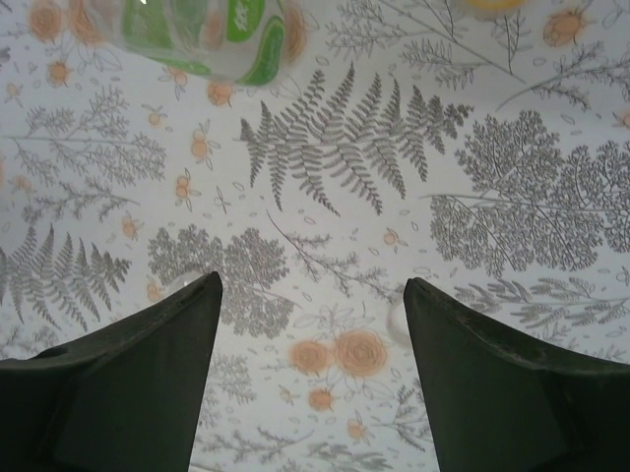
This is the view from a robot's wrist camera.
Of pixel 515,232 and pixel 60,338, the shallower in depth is pixel 515,232.
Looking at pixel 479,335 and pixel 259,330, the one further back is pixel 259,330.
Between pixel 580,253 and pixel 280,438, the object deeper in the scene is pixel 280,438.
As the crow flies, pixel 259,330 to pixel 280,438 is 0.100m.
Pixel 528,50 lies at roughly 0.230m from the camera.
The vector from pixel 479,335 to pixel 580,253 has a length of 0.208m.
